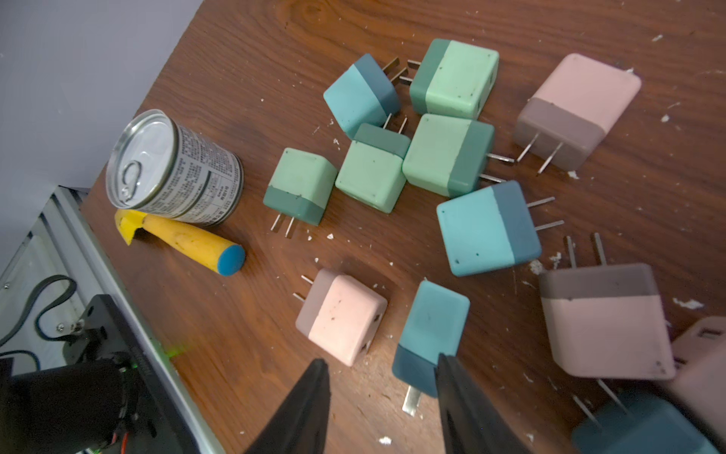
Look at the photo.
[INFO] camera range to the spot at pixel (663, 125): 15cm
[INFO] real distance the spot at pixel (90, 391) to the spot at pixel (354, 74): 31cm
[INFO] real distance the spot at pixel (96, 435) to the spot at pixel (663, 125): 44cm
[INFO] foreground pick, the spot at pixel (548, 264) vs the spot at pixel (200, 166): The spot at pixel (548, 264)
[INFO] distance from camera to the spot at pixel (96, 435): 20cm
[INFO] sensor-to-spot at pixel (354, 74) distance: 20cm
[INFO] the spot at pixel (90, 391) depth from viewpoint: 20cm
[INFO] direct distance the spot at pixel (284, 395)–the spot at pixel (548, 264): 20cm
